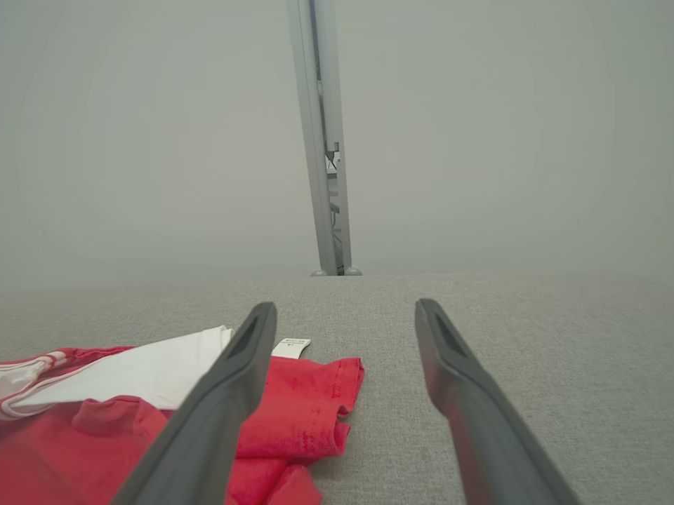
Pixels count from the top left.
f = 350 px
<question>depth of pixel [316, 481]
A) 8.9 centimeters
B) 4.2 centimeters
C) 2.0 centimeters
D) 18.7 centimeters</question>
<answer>D)</answer>
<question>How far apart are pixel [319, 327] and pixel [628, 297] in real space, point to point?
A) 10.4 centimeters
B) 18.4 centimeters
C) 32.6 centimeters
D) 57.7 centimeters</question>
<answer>C)</answer>
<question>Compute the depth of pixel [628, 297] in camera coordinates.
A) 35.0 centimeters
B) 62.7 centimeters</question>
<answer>A)</answer>
